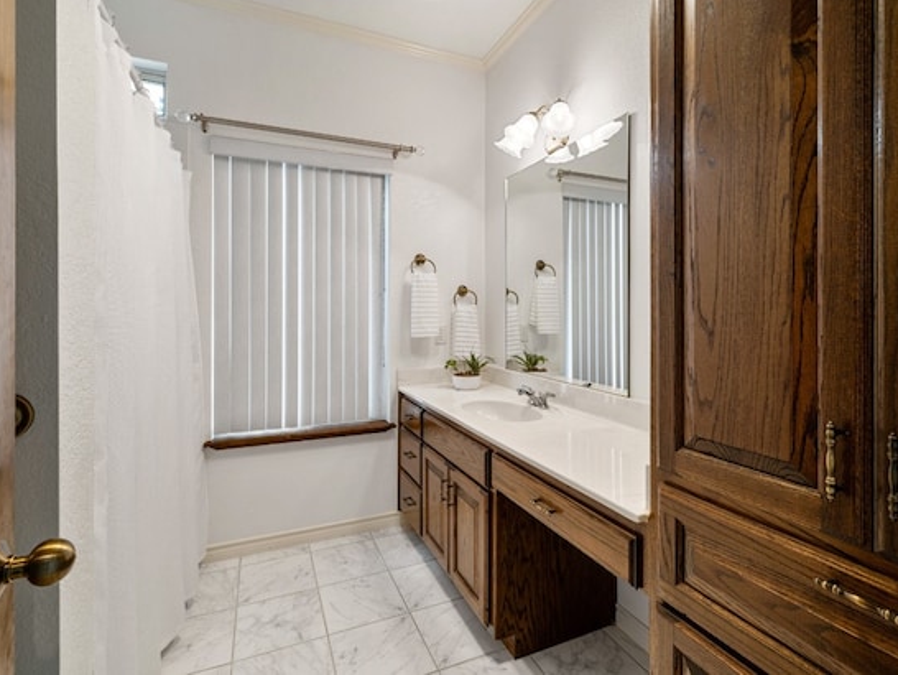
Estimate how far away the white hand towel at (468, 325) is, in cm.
257.2
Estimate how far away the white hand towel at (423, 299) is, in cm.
248.2
